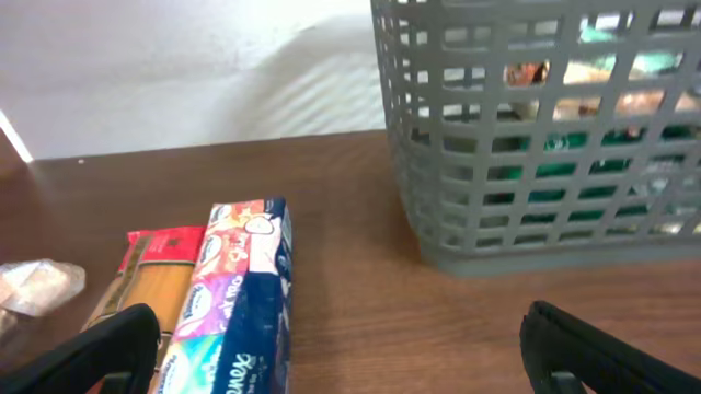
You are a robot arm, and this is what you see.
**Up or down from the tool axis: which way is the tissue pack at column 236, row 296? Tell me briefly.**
Move down.

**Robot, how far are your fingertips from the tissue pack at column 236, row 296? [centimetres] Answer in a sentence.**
The straight-line distance between the gripper tips and the tissue pack at column 236, row 296 is 18.1 centimeters.

